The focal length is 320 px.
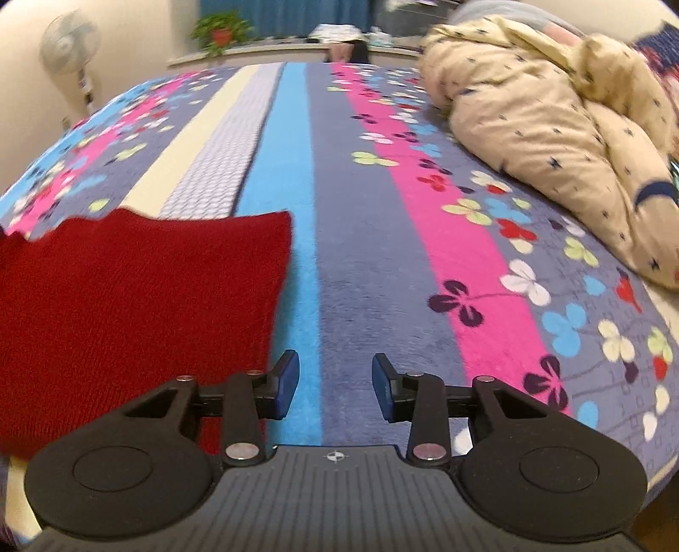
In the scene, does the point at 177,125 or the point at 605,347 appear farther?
the point at 177,125

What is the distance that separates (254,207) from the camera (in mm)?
393

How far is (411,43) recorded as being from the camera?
159.0 cm

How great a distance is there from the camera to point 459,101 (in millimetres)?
551

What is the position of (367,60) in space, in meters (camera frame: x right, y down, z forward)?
(0.193, -1.371, 1.585)

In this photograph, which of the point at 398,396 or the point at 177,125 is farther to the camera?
the point at 177,125

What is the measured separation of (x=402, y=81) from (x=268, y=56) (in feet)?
3.393

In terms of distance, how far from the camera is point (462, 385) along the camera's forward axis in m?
0.242

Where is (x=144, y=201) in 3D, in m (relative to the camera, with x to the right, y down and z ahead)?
(-0.287, -0.124, 0.405)

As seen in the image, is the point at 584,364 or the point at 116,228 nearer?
the point at 584,364

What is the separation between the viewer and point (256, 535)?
0.036 metres

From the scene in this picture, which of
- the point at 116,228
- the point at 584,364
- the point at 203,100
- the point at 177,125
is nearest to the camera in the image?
the point at 584,364

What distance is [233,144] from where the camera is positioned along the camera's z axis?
1.776 ft

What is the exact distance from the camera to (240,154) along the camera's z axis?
0.508 metres

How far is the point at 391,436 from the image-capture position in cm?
21.2

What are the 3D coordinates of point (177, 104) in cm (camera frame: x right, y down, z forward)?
(-49.3, -55.9, 78.4)

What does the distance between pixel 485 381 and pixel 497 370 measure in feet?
0.654

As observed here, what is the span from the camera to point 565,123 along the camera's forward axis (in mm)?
397

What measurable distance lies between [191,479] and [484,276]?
35.1 cm

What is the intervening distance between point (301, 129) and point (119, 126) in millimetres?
592

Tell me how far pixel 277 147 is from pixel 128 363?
44.9 cm

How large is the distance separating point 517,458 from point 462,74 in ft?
2.319

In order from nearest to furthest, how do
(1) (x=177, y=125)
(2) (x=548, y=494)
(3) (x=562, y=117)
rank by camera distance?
1. (2) (x=548, y=494)
2. (3) (x=562, y=117)
3. (1) (x=177, y=125)
